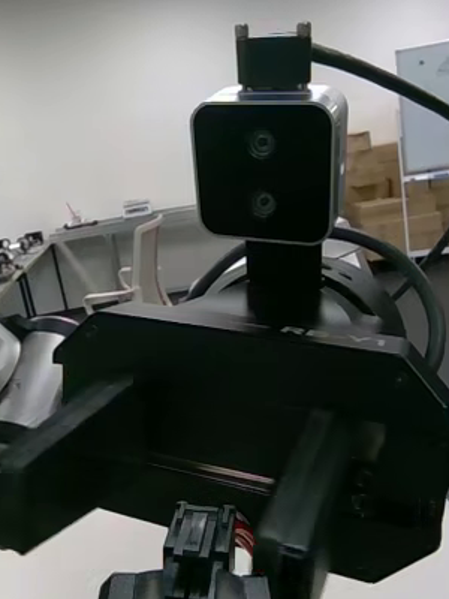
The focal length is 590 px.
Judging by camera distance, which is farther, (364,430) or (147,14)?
(147,14)

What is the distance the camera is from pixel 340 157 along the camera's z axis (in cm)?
17.2

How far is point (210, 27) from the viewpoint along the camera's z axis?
4.725 meters

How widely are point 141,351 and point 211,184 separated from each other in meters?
0.055

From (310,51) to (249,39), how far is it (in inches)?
0.71

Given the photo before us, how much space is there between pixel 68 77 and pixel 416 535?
5.074 m

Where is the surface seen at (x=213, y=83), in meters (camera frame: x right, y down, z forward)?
(-0.094, -1.754, 4.788)

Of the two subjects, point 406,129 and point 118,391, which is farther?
point 406,129

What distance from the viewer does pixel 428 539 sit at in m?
0.160

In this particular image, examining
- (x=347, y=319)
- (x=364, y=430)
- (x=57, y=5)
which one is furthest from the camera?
(x=57, y=5)

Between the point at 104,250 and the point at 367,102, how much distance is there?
244.6 cm

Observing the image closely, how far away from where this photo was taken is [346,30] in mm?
4796

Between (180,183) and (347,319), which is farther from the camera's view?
(180,183)

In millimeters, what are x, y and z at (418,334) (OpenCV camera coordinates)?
(1108, 203, 3422)

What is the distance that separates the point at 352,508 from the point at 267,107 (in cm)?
11.5

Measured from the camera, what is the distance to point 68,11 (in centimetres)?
462.2

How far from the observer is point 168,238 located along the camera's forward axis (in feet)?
16.148

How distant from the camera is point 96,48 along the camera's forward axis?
468.2cm

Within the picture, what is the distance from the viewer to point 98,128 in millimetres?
4770

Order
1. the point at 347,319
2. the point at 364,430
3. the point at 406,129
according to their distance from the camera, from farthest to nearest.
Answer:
the point at 406,129 → the point at 347,319 → the point at 364,430

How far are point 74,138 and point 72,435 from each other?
4952mm

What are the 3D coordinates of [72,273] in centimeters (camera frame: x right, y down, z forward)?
(-127.6, -21.9, 489.2)

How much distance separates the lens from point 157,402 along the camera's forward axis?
0.182 metres
